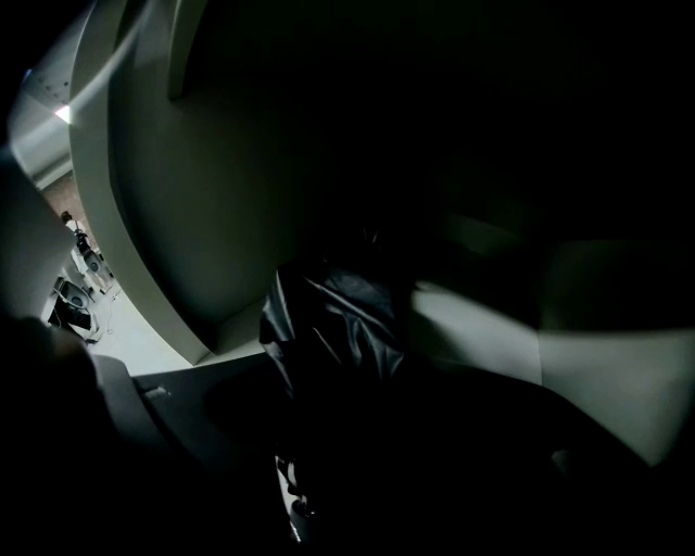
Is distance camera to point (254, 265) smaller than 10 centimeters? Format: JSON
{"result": false}
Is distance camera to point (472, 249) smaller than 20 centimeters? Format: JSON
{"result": false}
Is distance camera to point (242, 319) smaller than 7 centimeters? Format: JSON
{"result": false}
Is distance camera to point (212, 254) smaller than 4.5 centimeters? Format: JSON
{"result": false}
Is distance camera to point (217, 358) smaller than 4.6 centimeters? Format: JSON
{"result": false}
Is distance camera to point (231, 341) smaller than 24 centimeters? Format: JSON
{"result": true}
